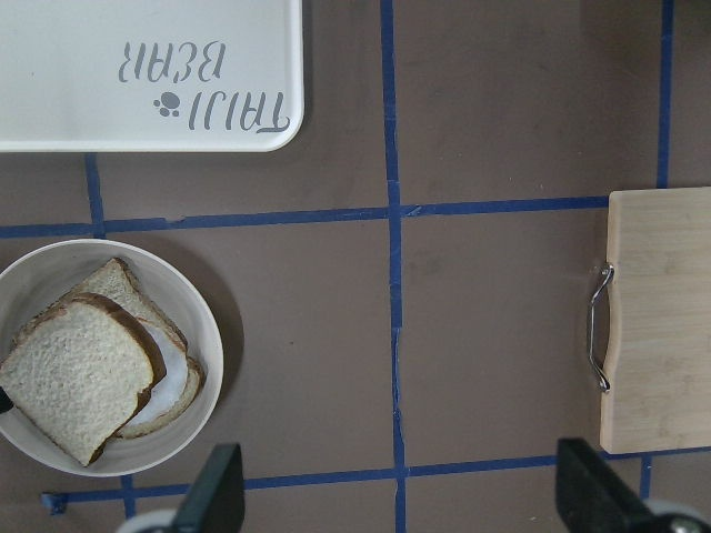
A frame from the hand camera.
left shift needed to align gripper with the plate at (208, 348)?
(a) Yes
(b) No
(a) Yes
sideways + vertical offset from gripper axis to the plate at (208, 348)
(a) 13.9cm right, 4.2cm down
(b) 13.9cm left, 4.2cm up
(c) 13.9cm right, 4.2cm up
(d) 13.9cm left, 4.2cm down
(d) 13.9cm left, 4.2cm down
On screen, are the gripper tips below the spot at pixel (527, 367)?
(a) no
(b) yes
(b) yes
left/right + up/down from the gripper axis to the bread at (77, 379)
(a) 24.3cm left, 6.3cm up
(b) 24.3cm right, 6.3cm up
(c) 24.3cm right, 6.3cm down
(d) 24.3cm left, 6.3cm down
(d) 24.3cm left, 6.3cm down
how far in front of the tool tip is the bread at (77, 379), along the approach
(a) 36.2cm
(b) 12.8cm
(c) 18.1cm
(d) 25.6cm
(d) 25.6cm
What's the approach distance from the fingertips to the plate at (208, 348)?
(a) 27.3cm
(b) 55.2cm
(a) 27.3cm
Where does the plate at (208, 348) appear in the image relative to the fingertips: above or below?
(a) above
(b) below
(a) above
